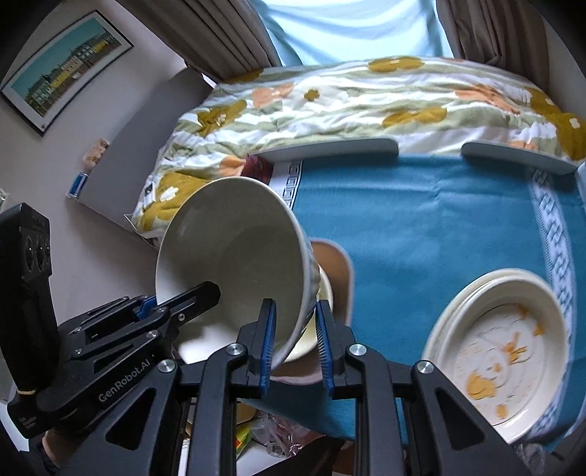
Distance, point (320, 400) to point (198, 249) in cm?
20.3 centimetres
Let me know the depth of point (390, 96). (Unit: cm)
59.7 centimetres
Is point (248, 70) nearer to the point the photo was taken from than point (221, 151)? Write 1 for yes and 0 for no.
0
